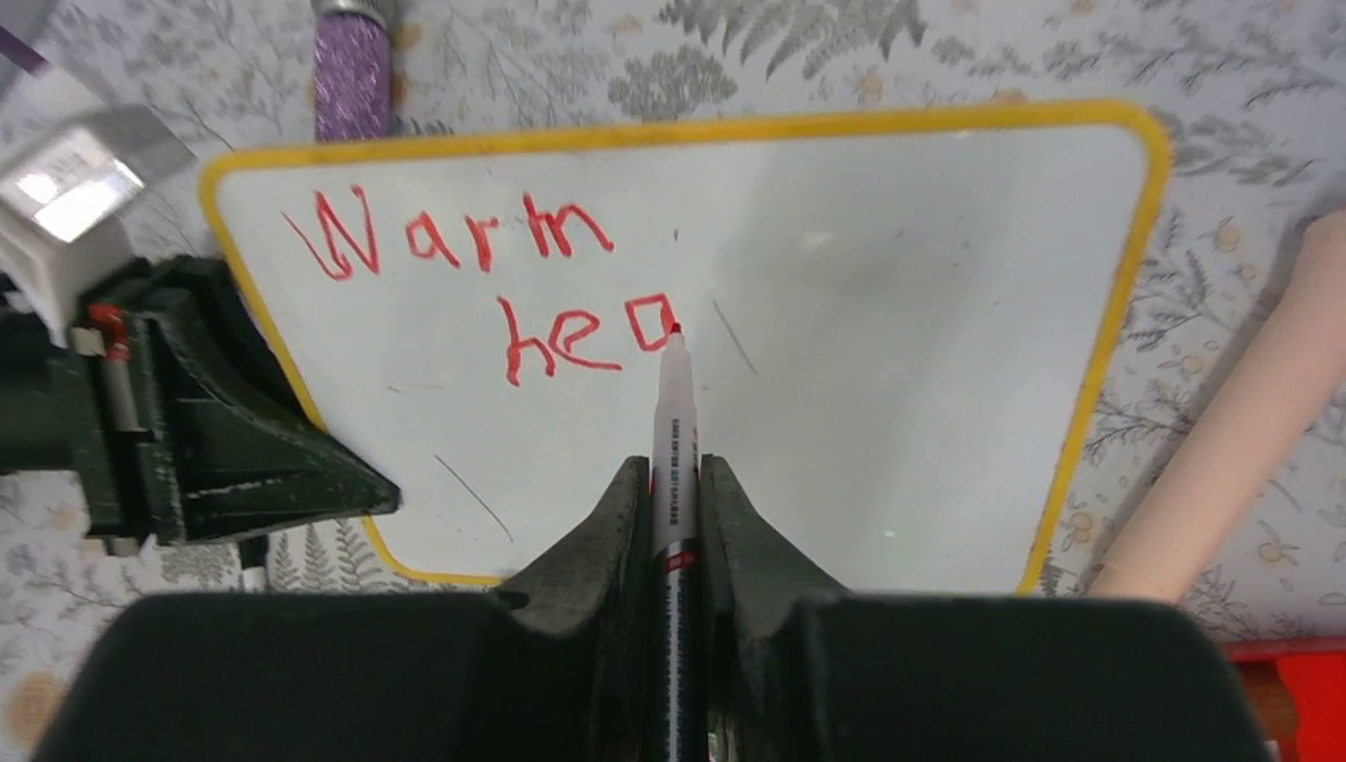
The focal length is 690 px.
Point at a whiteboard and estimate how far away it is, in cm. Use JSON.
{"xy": [884, 257], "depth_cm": 20.9}
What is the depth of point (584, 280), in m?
0.229
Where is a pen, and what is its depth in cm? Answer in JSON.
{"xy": [680, 675], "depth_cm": 9.2}
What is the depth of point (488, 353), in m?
0.253
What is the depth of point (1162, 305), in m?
0.333
